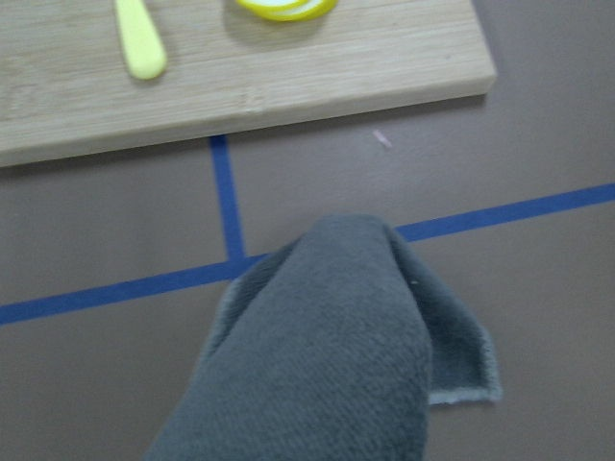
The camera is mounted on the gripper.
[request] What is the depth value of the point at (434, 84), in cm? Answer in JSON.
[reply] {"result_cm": 26.1}
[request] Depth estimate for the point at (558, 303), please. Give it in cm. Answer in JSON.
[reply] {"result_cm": 23.1}
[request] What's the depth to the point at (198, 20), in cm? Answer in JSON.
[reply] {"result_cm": 27.4}
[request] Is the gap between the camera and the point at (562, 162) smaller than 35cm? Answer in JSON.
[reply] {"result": true}
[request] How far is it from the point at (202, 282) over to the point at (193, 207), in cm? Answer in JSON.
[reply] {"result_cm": 4.4}
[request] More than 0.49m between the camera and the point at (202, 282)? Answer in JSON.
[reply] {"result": false}
